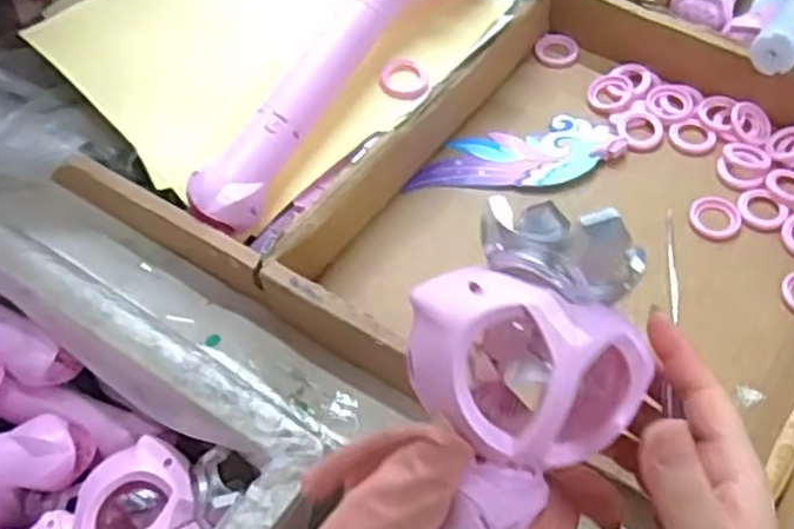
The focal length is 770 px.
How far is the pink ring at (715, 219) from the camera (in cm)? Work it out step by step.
Endpoints: (688, 219), (742, 219)
True size ≈ 4.0 cm
Size in pixels = 742 − 688 = 54 px
Distance = focal length × true size ÷ size in pixels = 770 × 4.0 ÷ 54 = 57.0 cm
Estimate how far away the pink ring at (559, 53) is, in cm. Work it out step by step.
Endpoints: (533, 50), (580, 50)
True size ≈ 4.1 cm
Size in pixels = 580 − 533 = 47 px
Distance = focal length × true size ÷ size in pixels = 770 × 4.1 ÷ 47 = 67.2 cm
